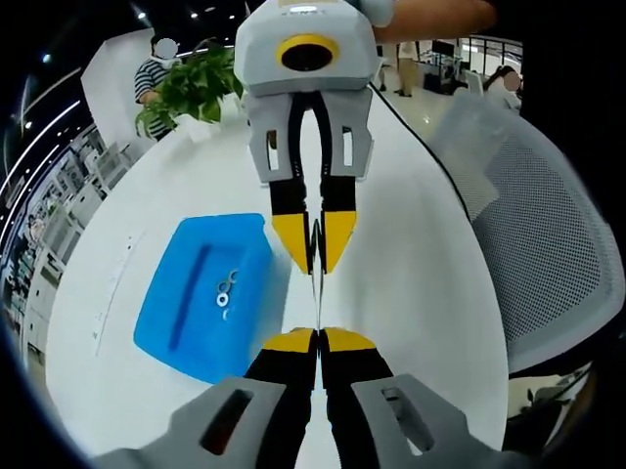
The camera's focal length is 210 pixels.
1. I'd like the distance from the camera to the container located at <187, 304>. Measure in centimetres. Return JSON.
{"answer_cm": 20.2}
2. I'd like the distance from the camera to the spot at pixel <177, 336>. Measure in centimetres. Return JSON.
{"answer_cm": 17.5}
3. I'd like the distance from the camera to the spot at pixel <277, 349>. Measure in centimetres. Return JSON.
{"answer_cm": 7.9}
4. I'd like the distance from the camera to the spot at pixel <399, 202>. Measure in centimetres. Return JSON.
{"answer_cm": 26.6}
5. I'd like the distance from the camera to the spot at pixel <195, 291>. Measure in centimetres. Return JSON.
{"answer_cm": 21.3}
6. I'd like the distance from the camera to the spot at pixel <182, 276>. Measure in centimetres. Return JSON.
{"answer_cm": 21.3}
